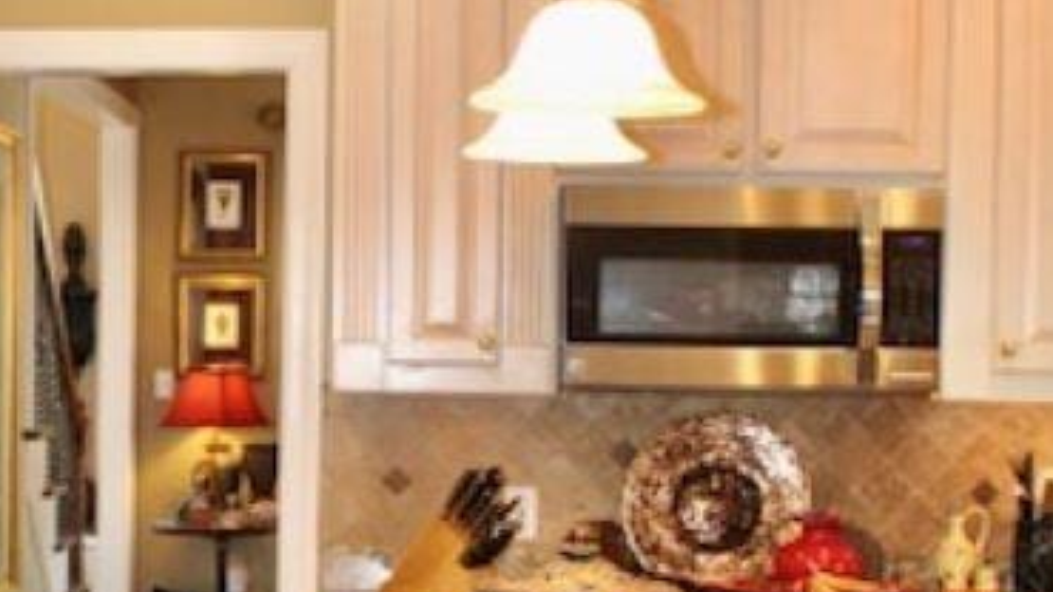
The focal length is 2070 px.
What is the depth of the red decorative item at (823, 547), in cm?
450.4
